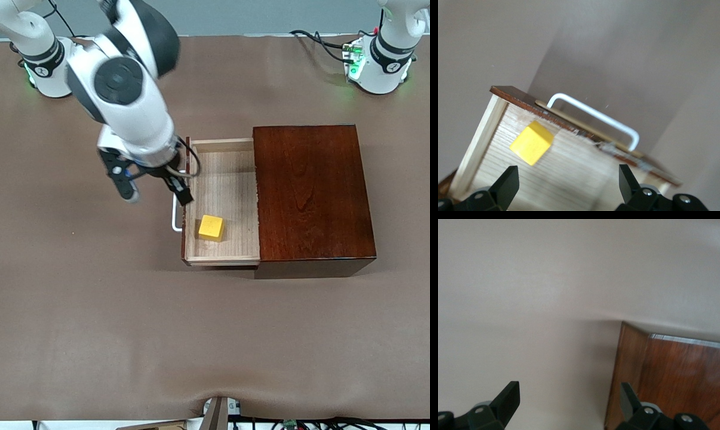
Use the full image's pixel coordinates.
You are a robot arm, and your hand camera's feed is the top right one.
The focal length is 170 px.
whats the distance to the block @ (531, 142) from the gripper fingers 13.0 cm
